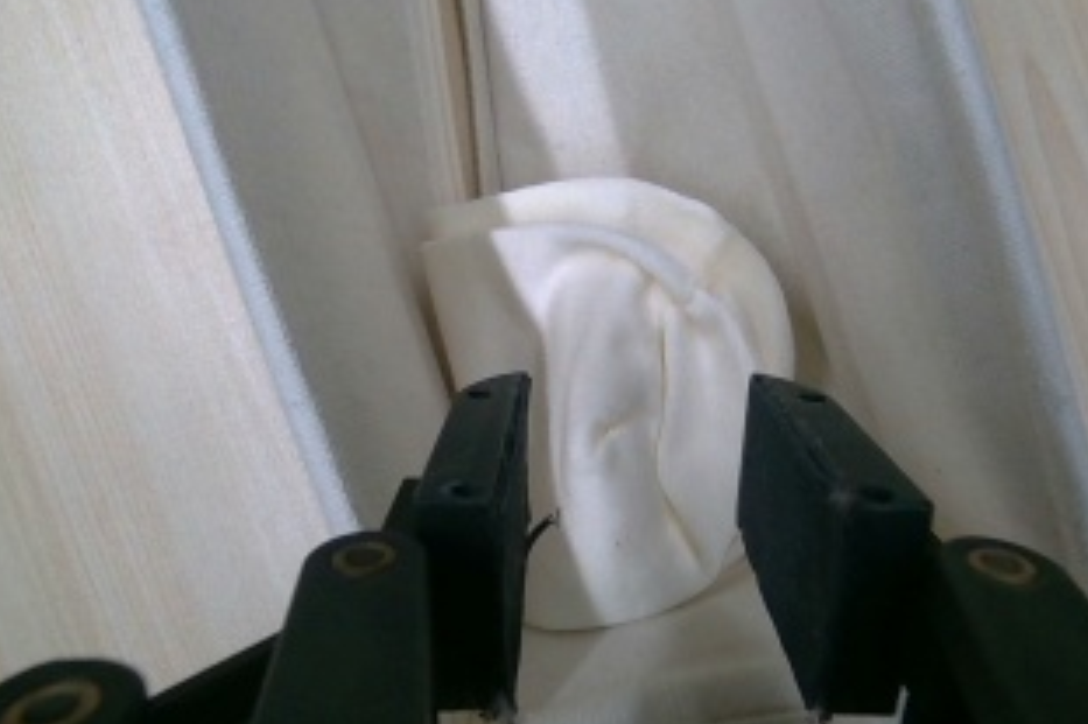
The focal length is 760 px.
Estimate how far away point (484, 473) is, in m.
0.078
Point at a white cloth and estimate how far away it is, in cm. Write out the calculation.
Pixel: (603, 285)
Opposite edges: (578, 183), (683, 600)
Size in pixels = √((683 - 578)² + (600 - 183)²) = 430 px
Actual size ≈ 8.8 cm
Distance from the camera = focal length × actual size / size in pixels = 760 × 8.8 / 430 = 15.6 cm
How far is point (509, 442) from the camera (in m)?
0.088
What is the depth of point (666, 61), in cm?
19.4
